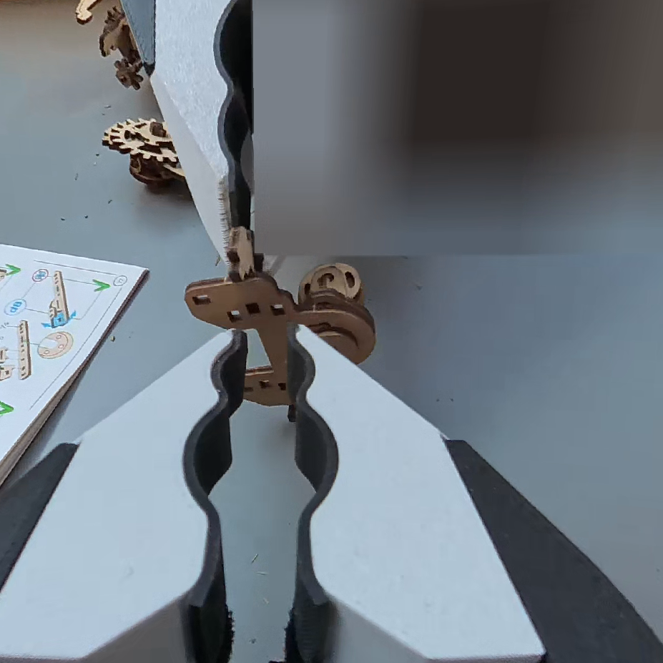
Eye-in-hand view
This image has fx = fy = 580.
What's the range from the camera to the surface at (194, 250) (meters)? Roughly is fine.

Around 0.26 meters

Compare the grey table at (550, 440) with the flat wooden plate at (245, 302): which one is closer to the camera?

The flat wooden plate

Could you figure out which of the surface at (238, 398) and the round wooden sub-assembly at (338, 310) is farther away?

The round wooden sub-assembly at (338, 310)

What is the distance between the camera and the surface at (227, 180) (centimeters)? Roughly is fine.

Around 15 centimeters

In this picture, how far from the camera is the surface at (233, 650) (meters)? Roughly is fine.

Around 0.15 meters

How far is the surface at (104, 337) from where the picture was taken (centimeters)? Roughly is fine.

Around 23 centimeters

